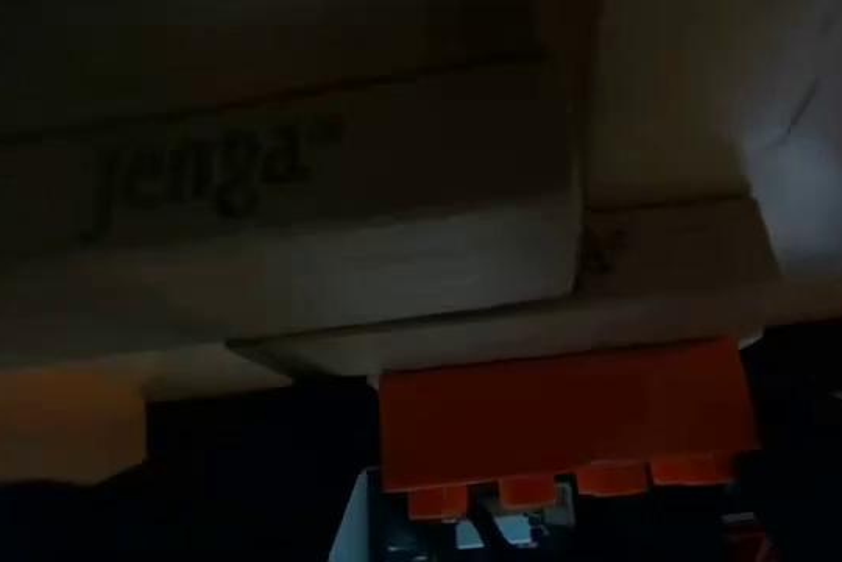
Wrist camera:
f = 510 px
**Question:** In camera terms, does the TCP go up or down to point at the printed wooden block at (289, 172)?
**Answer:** I'd say up.

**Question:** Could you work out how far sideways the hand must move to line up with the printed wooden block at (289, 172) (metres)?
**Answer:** 0.028 m to the left or so.

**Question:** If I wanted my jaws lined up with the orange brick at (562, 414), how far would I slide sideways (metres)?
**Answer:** I'd say 0.001 m to the right.

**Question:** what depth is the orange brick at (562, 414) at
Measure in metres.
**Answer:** Close to 0.089 m.

